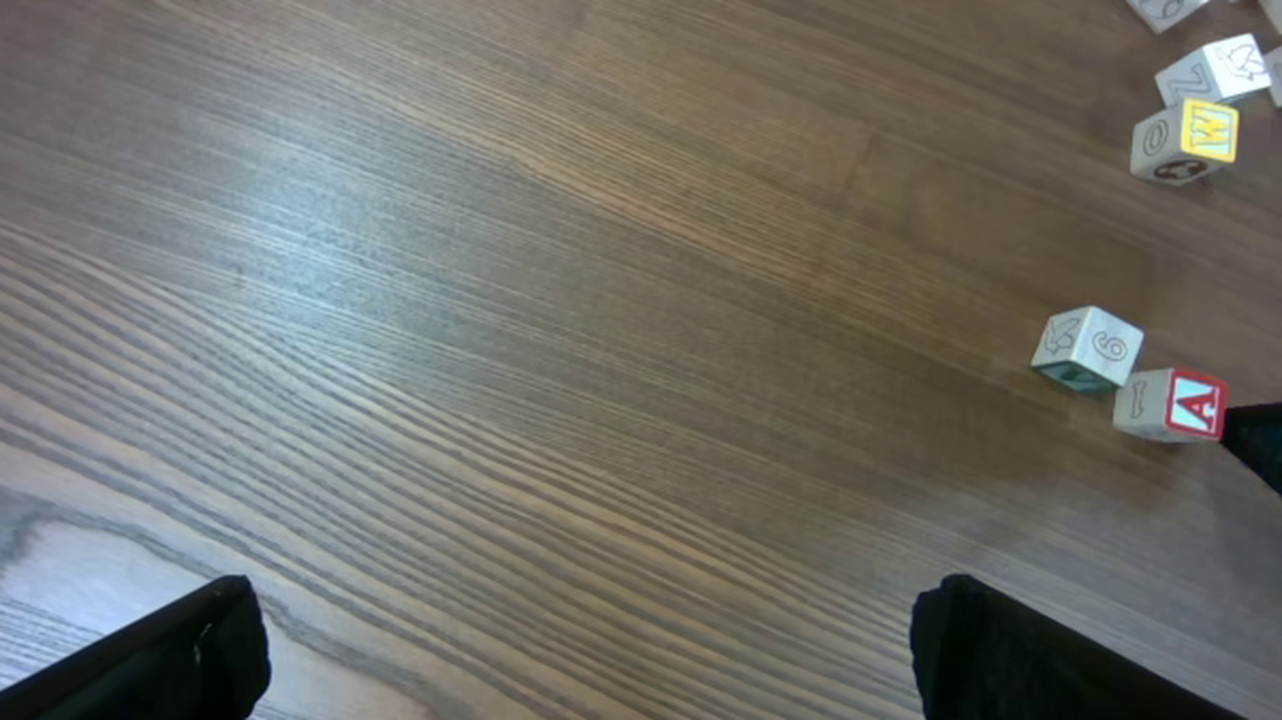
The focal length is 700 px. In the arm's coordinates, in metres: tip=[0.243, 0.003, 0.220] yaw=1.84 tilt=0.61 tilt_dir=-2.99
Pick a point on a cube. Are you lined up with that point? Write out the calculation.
Cube: at (1090, 342)
Where the gripper would land if lowered vertically: (555, 515)
Offset right in the picture ≈ 0.253 m
Offset up in the picture ≈ 0.083 m
Picture right, in the arm's axes = (cos(yaw), sin(yaw)) = (cos(1.84), sin(1.84)) = (-0.266, 0.964)
Picture up, in the arm's axes = (-sin(yaw), cos(yaw)) = (-0.964, -0.266)
Move = offset right × picture right + offset up × picture up = 0.253 × (-0.266, 0.964) + 0.083 × (-0.964, -0.266) = (-0.147, 0.222) m
Goal = tip + move = (0.243, 0.003) + (-0.147, 0.222) = (0.096, 0.225) m
Distance to move = √((-0.147)² + 0.222²) = 0.266 m
Lined up (within 0.02 m)? 0.266 ≥ 0.02, so no
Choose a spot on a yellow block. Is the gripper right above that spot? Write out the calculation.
Yellow block: at (1208, 118)
Where the gripper would land if lowered vertically: (555, 515)
Offset right in the picture ≈ 0.326 m
Offset up in the picture ≈ 0.200 m
Picture right, in the arm's axes = (cos(yaw), sin(yaw)) = (cos(1.84), sin(1.84)) = (-0.266, 0.964)
Picture up, in the arm's axes = (-sin(yaw), cos(yaw)) = (-0.964, -0.266)
Move = offset right × picture right + offset up × picture up = 0.326 × (-0.266, 0.964) + 0.200 × (-0.964, -0.266) = (-0.280, 0.261) m
Goal = tip + move = (0.243, 0.003) + (-0.280, 0.261) = (-0.037, 0.264) m
Distance to move = √((-0.280)² + 0.261²) = 0.383 m
Lined up (within 0.02 m)? 0.383 ≥ 0.02, so no
